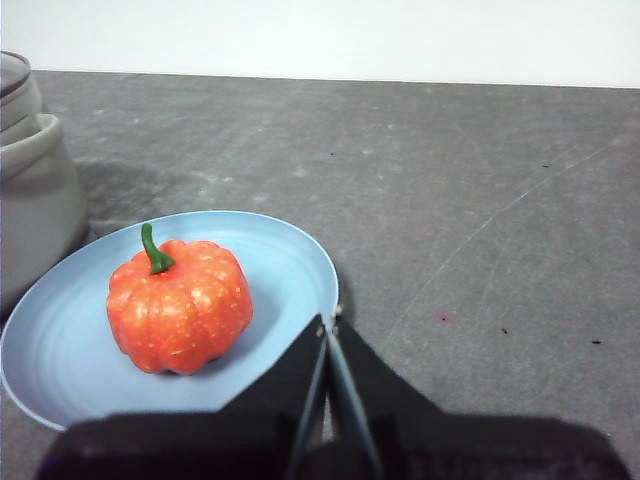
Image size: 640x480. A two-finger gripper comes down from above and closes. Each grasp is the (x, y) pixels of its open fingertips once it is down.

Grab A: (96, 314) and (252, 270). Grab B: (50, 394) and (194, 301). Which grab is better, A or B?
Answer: A

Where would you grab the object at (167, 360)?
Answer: [[92, 317], [253, 267]]

